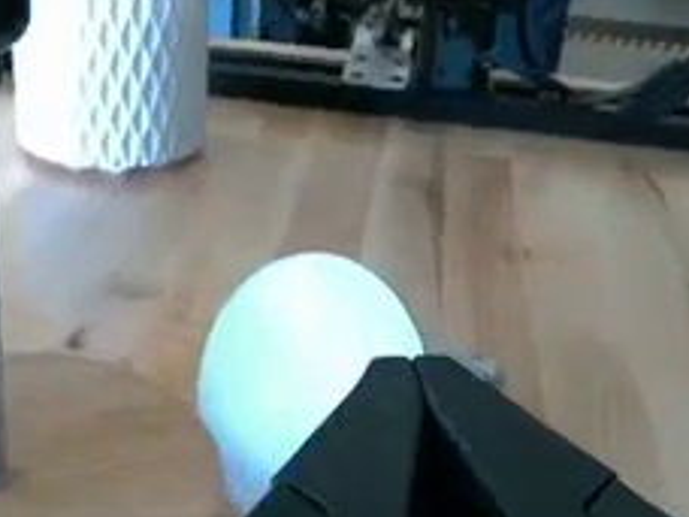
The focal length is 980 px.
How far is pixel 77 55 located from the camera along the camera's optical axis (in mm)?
556

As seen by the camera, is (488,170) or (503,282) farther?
(488,170)

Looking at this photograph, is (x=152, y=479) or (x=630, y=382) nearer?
(x=152, y=479)

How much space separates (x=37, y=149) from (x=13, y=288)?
0.535ft

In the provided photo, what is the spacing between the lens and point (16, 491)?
291 mm

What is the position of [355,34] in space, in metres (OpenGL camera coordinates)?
(0.008, 0.182, -0.796)

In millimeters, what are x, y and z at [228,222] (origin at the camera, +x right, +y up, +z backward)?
(-65, 20, -545)

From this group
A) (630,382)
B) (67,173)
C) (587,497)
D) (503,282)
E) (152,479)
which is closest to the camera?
(587,497)

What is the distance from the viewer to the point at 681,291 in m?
0.52

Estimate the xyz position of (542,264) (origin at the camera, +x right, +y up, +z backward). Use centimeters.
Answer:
(10.7, -0.3, -53.2)

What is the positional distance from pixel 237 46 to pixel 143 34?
26.0cm

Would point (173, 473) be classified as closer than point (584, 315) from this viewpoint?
Yes

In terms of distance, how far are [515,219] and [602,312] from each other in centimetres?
11.2

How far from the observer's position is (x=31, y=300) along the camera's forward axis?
451 mm

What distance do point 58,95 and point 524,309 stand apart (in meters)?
0.30

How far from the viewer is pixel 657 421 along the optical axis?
0.41 meters

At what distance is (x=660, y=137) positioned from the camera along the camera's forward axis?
2.379ft

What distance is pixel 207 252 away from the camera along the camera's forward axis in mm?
511

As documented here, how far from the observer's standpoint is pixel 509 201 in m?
0.61

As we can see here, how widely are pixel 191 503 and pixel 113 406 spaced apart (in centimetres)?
5.8

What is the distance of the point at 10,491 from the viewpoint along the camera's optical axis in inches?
11.47

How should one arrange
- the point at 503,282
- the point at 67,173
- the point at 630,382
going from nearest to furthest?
the point at 630,382 → the point at 503,282 → the point at 67,173

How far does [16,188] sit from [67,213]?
4.6 centimetres
